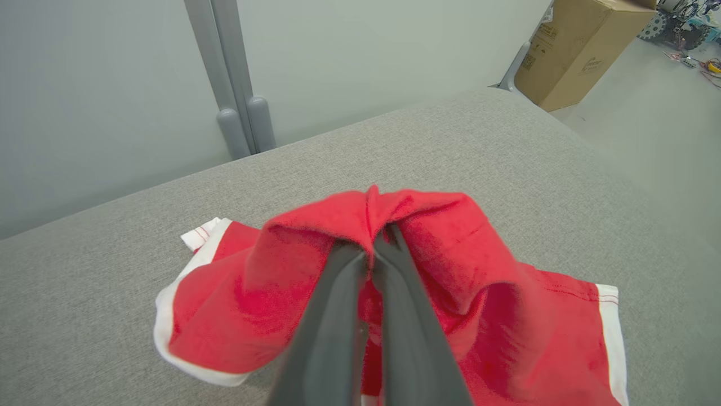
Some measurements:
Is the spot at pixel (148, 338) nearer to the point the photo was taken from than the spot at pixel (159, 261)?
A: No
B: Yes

B

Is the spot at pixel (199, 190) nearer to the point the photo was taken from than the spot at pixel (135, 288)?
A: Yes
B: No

B

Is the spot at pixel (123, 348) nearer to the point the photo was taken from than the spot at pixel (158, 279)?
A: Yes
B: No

A

